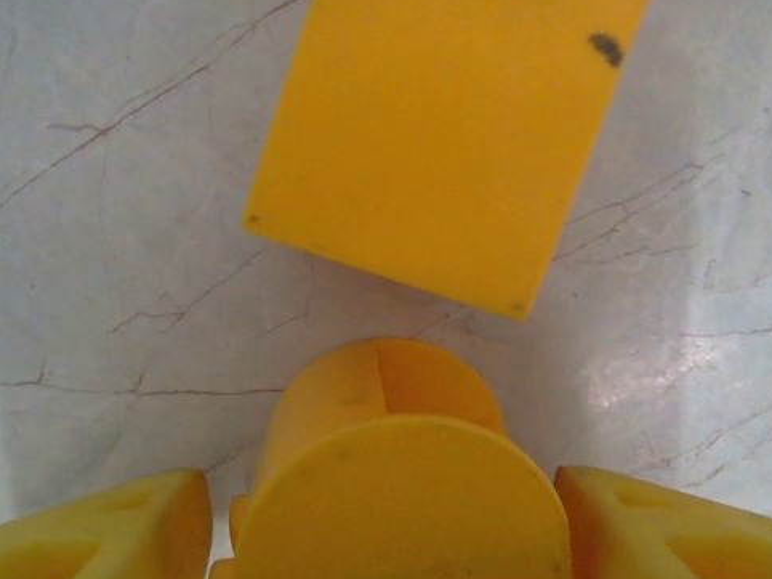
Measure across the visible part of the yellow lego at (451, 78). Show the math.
True size ≈ 3.1 cm
Edges: (304, 31), (600, 126)
Size in the image = √((600 − 304)² + (126 − 31)²) = 311 px
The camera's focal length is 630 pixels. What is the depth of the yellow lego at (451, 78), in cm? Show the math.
Distance = focal length × true size ÷ size in the image = 630 × 3.1 ÷ 311 = 6.3 cm
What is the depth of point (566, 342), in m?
0.100
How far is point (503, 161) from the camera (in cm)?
6.3
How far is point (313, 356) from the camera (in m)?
0.098
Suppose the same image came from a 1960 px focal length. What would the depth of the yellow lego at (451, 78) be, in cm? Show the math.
Distance = focal length × true size ÷ size in the image = 1960 × 3.1 ÷ 311 = 19.5 cm
